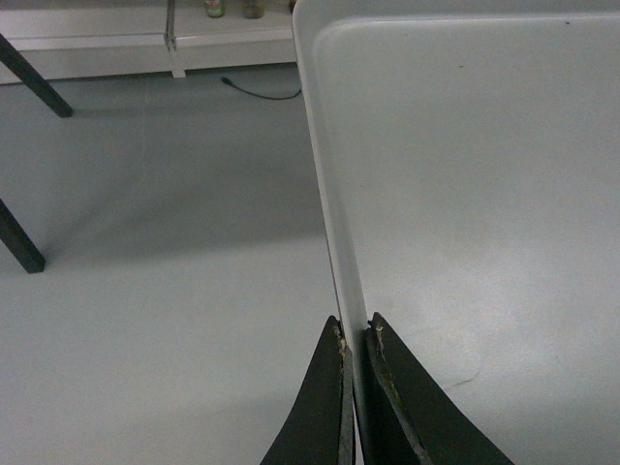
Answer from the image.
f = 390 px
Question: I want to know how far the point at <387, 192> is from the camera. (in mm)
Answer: 128 mm

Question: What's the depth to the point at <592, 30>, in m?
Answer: 0.178 m

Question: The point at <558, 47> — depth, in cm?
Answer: 17.0 cm

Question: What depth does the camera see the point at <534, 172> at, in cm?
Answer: 13.3 cm

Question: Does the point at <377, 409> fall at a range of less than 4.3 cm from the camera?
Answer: nope

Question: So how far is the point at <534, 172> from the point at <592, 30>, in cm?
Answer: 10.0 cm

